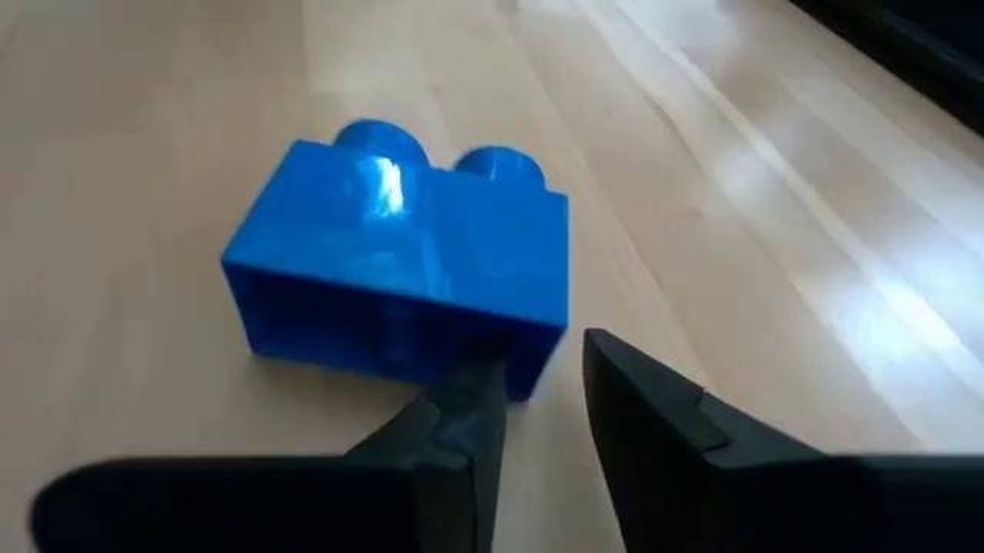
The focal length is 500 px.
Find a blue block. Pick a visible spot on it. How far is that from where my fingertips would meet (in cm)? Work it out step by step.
Where the fingertips would meet: pixel (538, 362), depth: about 10.9 cm
Blue block: pixel (394, 258), depth: about 9.4 cm
Ahead = object depth - fingertip depth = 9.4 - 10.9 = -1.5 cm
Right of the fingertips: about -2.9 cm
Down from the fingertips: about -2.2 cm
Distance = sqrt(ahead^2 + right^2 + down^2) = sqrt((-1.5)^2 + (-2.9)^2 + (-2.2)^2) = 3.9 cm
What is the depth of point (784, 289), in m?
0.15
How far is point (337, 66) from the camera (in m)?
0.19
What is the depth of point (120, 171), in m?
0.14
